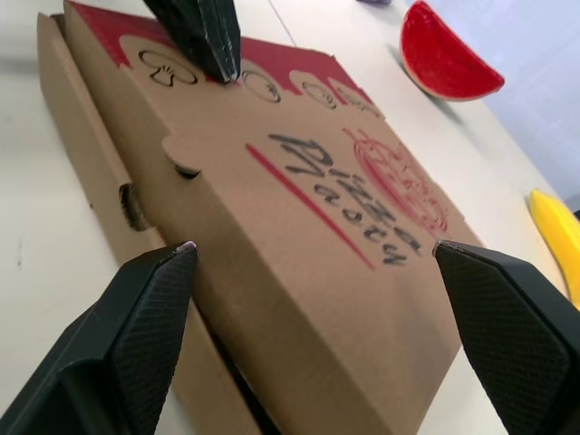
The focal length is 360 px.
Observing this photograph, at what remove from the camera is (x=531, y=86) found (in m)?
0.69

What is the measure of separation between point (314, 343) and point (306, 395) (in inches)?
0.53

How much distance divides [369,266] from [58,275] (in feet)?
0.36

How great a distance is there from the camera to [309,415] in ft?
0.28

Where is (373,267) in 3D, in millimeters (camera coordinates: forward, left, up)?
(120, -27, -17)

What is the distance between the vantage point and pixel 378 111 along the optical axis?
0.827 feet

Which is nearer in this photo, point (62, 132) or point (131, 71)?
point (131, 71)

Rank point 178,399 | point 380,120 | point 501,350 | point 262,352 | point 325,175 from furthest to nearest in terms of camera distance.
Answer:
point 380,120 → point 325,175 → point 178,399 → point 262,352 → point 501,350

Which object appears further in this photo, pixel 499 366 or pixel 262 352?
pixel 262 352

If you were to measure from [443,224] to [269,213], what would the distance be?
0.12 metres

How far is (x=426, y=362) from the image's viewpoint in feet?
0.33

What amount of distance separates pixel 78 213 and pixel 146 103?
0.06 m

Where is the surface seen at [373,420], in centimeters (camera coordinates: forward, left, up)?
(7.9, -1.8, -4.5)

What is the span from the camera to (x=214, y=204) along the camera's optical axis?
0.323ft

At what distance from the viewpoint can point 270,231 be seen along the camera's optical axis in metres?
0.10

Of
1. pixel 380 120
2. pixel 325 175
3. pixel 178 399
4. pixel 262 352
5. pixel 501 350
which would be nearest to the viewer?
pixel 501 350

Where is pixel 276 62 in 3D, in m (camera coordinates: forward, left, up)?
(0.200, 0.009, 0.087)

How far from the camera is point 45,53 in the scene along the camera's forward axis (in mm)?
144

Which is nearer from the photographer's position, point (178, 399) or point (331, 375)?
point (331, 375)

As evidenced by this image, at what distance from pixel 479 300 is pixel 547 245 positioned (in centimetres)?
39.7

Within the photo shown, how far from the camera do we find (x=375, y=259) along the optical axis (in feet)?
0.41

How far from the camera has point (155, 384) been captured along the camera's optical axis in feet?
0.23

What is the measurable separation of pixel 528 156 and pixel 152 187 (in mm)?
788
